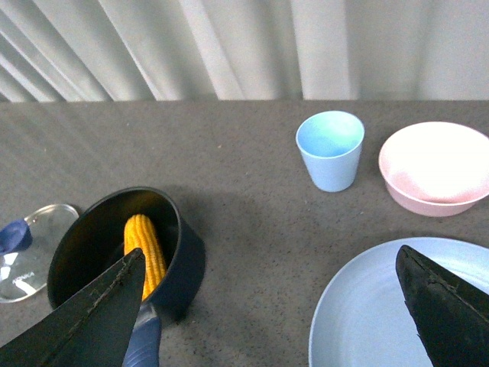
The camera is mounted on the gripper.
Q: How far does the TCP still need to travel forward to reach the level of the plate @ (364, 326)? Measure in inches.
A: 4.4 inches.
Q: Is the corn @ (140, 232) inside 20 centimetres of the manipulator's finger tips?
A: Nope.
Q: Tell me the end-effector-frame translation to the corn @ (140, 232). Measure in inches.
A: Left by 5.7 inches, then down by 7.0 inches, then forward by 9.2 inches.
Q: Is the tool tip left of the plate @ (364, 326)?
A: Yep.
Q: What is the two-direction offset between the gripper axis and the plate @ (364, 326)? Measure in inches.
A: Right by 4.2 inches, then down by 7.7 inches.
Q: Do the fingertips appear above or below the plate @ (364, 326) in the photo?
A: Above.
